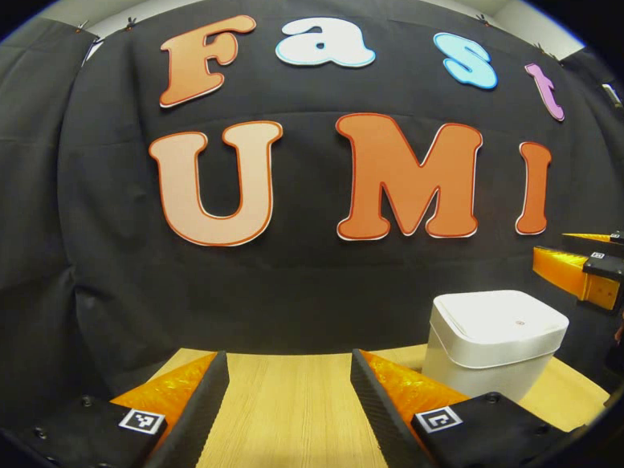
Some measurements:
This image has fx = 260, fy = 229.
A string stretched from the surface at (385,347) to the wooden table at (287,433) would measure 37.5 cm.
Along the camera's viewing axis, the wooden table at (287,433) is 31.4 cm out.
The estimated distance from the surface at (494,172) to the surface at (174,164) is 75.6 cm.
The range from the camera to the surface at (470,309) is 36.2 cm.
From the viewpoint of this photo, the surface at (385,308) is 57.4 cm away.
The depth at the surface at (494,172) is 50.8 cm.
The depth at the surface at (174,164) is 48.8 cm.
